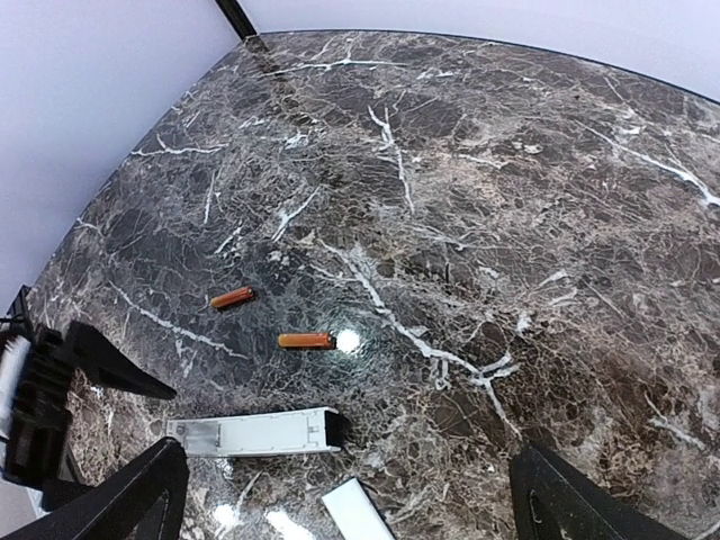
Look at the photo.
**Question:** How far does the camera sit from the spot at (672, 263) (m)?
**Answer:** around 0.216 m

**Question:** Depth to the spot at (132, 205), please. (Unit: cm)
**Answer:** around 52.0 cm

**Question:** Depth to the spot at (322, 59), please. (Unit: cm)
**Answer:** around 51.7 cm

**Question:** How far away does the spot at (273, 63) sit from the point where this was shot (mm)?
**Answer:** around 570 mm

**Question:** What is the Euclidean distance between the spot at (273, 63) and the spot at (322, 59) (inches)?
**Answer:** around 4.1 in

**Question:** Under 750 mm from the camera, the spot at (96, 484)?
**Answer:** yes

